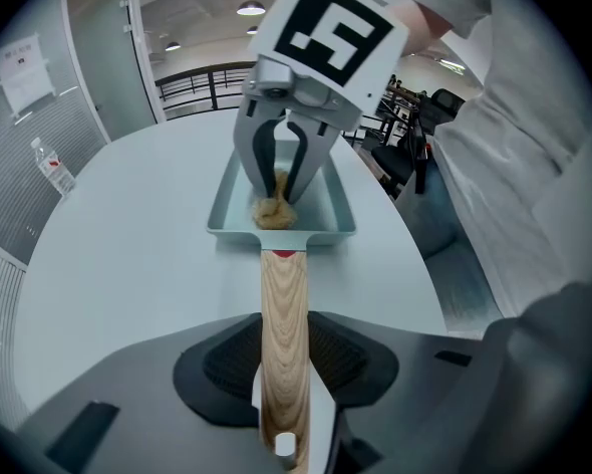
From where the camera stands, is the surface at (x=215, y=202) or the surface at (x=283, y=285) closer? The surface at (x=283, y=285)
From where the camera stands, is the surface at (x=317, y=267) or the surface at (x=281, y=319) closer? The surface at (x=281, y=319)
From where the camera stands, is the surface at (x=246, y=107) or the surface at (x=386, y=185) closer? The surface at (x=246, y=107)
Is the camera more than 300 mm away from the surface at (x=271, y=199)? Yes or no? No
